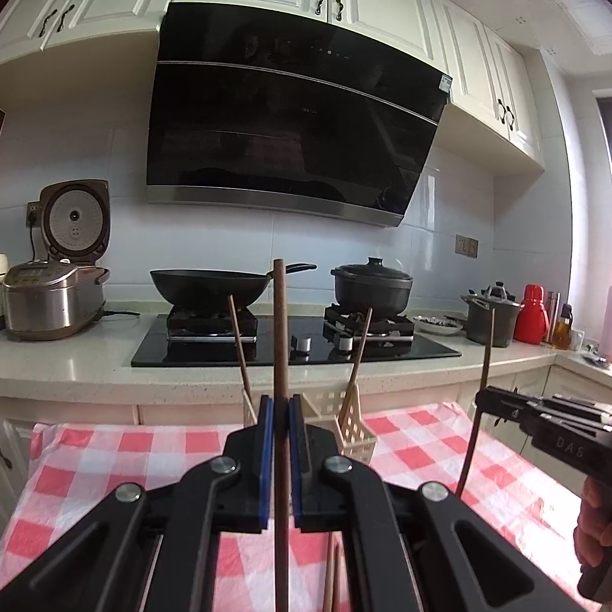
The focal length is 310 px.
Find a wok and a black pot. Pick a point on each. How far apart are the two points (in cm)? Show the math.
Wok: at (195, 290), depth ~ 65.5 cm
Black pot: at (373, 285), depth ~ 78.0 cm
Offset in the image plane ~ 42.8 cm
Depth offset = 78.0 - 65.5 = 12.5 cm
Total distance = sqrt(offset in the image plane**2 + depth offset**2) = sqrt(42.8**2 + 12.5**2) = 44.6 cm
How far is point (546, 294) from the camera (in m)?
1.001
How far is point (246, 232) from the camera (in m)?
1.023
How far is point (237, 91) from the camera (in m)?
0.655
